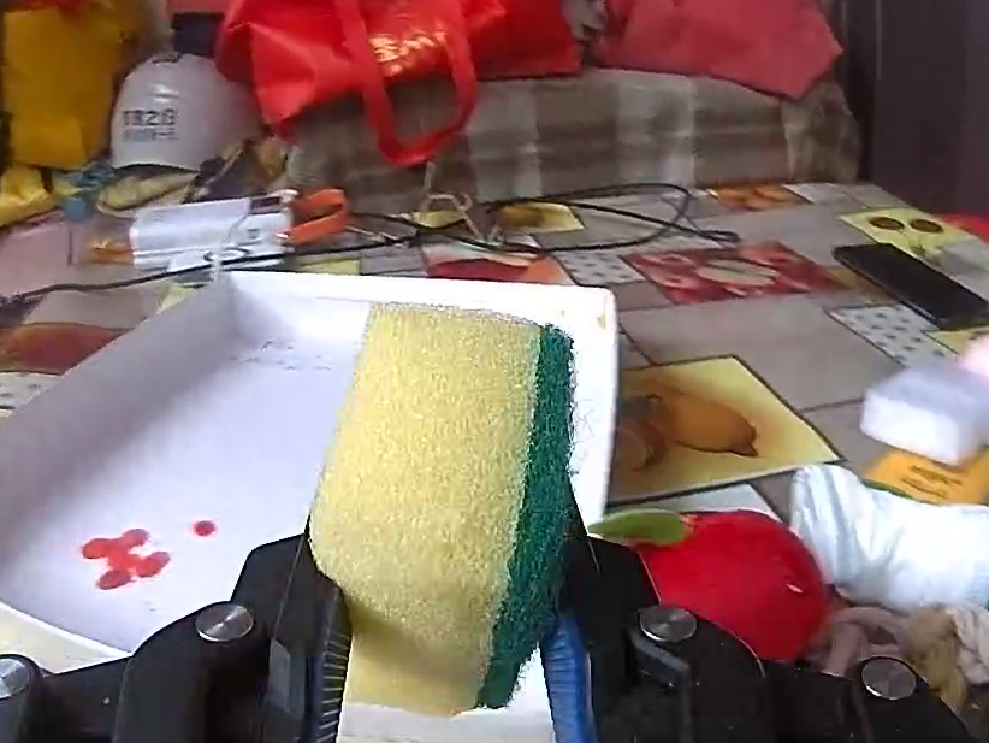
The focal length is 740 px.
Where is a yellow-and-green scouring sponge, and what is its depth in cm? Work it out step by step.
Position in the image: (444, 485)
Edge pixels: (322, 475), (567, 543)
Size in pixels = sqrt((567 - 322)^2 + (543 - 475)^2) = 254 px
Real size ≈ 2.9 cm
Distance = focal length * real size / size in pixels = 740 * 2.9 / 254 = 8.4 cm
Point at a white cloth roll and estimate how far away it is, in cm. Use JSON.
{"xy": [895, 546], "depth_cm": 21.1}
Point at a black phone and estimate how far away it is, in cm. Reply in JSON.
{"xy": [913, 287], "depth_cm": 49.6}
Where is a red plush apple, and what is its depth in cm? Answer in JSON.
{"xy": [739, 582], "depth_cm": 17.0}
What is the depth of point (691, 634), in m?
0.074
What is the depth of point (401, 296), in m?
0.447
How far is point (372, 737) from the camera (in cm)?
16.2
